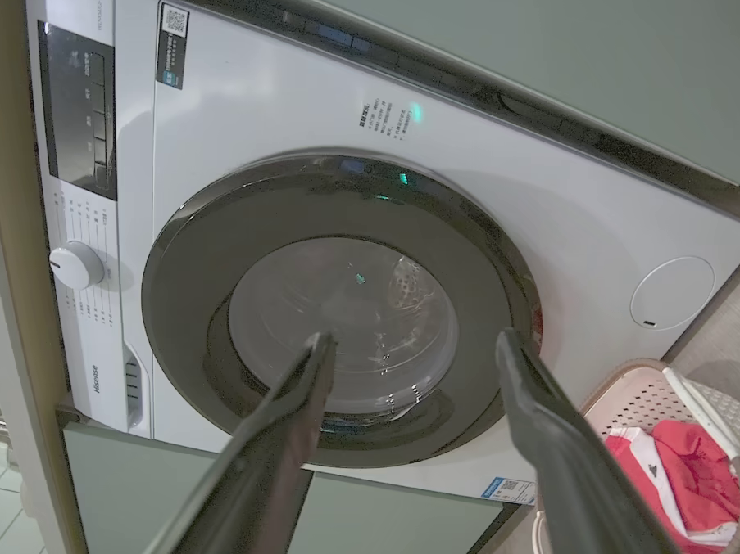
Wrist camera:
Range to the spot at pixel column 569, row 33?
The camera is 35.9 centimeters from the spot at pixel column 569, row 33.

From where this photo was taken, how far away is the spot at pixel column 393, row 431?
I'd estimate 60.3 centimeters.

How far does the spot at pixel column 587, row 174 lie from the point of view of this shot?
About 41.9 centimeters.

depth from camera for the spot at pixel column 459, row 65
The camera is 37.8 centimeters from the spot at pixel column 459, row 65.

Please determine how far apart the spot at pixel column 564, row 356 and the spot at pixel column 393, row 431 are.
Estimated: 27.5 centimeters.

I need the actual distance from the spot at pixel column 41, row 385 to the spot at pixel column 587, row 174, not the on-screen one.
About 78.6 centimeters apart.

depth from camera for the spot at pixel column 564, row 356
About 54.6 centimeters.

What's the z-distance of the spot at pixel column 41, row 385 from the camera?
About 61.1 centimeters.

